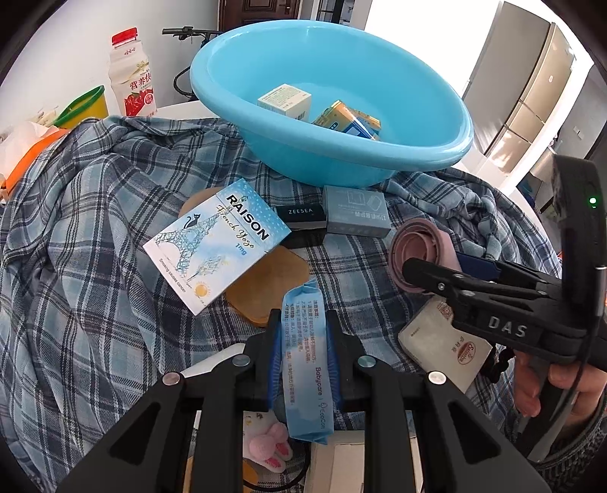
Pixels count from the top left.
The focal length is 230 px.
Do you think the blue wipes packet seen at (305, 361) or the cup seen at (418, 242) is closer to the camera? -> blue wipes packet
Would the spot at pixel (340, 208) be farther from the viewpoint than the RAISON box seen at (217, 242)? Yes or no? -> Yes.
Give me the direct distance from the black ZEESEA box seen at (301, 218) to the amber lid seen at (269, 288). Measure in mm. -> 64
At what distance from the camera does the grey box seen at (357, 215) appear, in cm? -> 21.1
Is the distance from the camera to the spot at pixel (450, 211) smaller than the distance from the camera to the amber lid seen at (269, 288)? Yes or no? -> No.
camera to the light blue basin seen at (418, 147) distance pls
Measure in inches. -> 5.4
